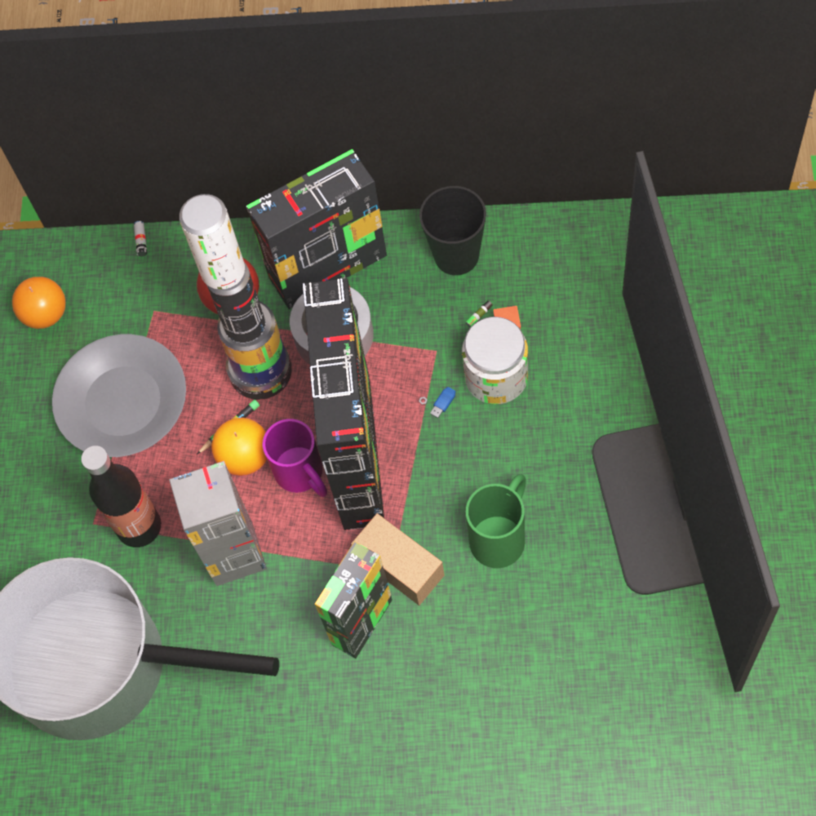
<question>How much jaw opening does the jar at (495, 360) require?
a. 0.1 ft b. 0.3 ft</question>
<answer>b. 0.3 ft</answer>
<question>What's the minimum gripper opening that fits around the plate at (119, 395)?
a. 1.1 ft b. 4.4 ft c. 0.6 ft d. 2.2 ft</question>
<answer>c. 0.6 ft</answer>
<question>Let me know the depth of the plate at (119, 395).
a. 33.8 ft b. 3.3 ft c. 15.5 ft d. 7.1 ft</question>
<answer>d. 7.1 ft</answer>
